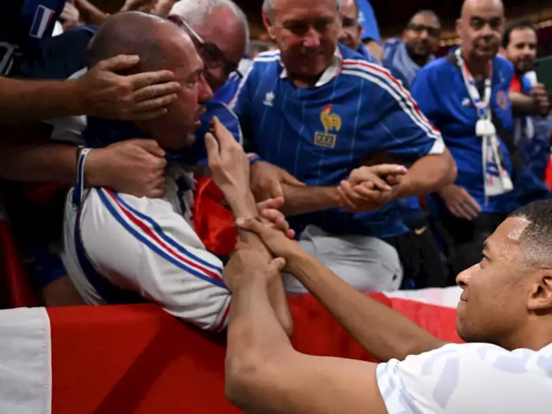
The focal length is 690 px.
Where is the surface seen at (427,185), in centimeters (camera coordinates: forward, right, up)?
(227, 51, 7)

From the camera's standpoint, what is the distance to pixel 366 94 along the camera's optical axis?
7.69 ft

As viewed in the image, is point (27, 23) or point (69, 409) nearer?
point (69, 409)

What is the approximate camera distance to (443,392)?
1061 millimetres

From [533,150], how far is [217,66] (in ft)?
8.52

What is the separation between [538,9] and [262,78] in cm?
1451

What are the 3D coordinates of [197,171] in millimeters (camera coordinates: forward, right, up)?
(1941, -218, 100)

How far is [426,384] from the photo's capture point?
108 cm

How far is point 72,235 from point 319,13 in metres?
1.08

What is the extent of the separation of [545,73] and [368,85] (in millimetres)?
2254

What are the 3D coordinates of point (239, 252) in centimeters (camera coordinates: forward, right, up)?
(165, -9, -11)

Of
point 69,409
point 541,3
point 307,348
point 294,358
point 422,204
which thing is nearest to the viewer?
point 294,358

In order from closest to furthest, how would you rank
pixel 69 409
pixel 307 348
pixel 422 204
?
pixel 69 409 < pixel 307 348 < pixel 422 204

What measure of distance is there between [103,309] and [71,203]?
0.32 meters

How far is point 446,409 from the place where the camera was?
1.05 metres

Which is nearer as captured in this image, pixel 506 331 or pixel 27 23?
pixel 506 331

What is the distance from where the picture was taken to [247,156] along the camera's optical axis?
6.54 feet

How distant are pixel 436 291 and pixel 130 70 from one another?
1.34 metres

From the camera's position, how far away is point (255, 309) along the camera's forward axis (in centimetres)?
136

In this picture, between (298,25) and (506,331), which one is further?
(298,25)

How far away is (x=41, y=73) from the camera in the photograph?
6.11 feet

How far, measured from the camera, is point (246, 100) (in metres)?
2.48

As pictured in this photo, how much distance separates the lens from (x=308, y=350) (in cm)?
180
